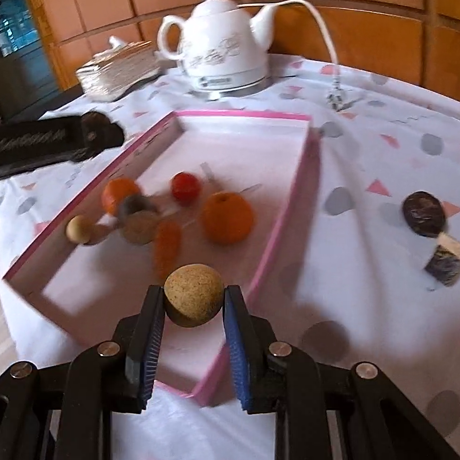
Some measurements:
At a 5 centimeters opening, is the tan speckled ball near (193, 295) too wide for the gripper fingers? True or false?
false

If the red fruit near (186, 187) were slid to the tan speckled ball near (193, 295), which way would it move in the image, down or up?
down

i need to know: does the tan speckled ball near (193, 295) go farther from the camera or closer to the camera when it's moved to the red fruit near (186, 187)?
farther

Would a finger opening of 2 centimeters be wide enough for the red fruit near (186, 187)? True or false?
false

